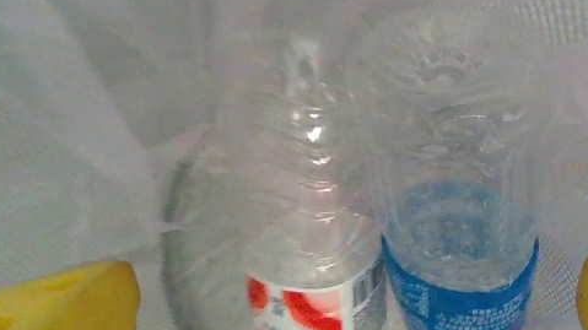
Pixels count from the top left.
The blue-labelled bottle at pixel (444,88) sits on which side of the fingers, left or right?
right
Along the approach direction, how far must the gripper still advance to reach the blue-labelled bottle at pixel (444,88), in m?
0.218 m
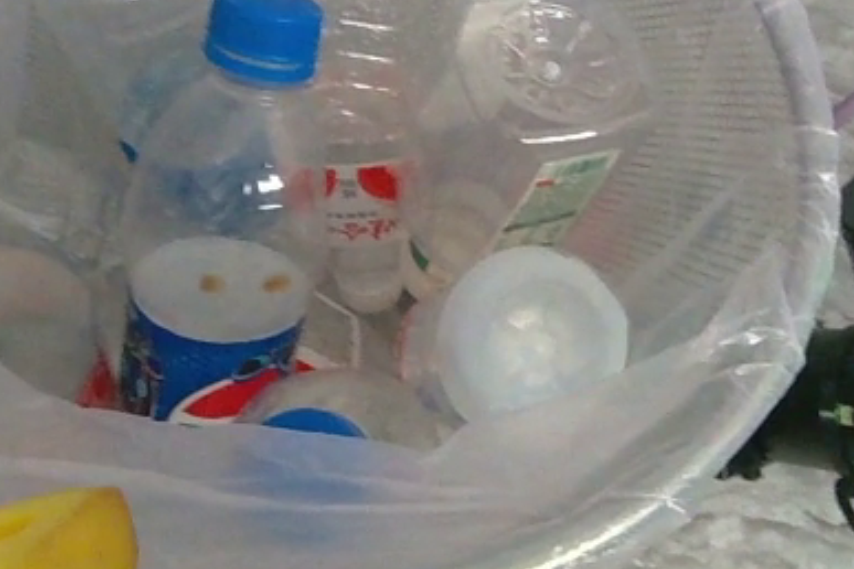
The blue cap at pixel (263,27) sits on which side of the fingers, left or right?
left
Along the approach direction, how far must the gripper still advance to reach the blue-capped bottle, in m?
0.151 m
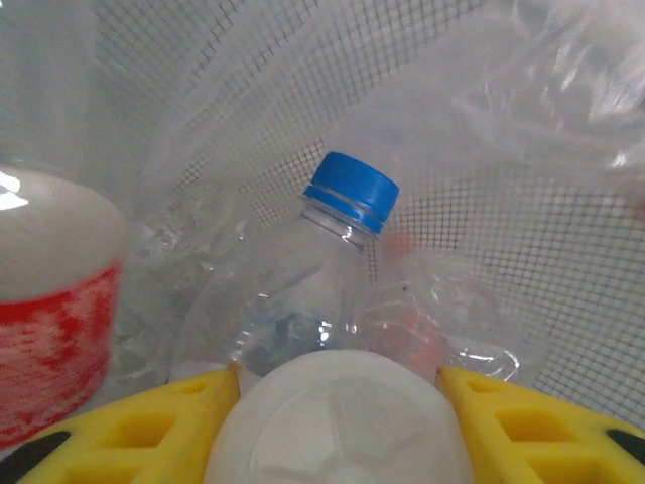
The blue-capped bottle sits on which side of the fingers, left or right?
left
Along the approach direction, how far must the gripper still advance to reach the blue cap, in m?
0.059 m
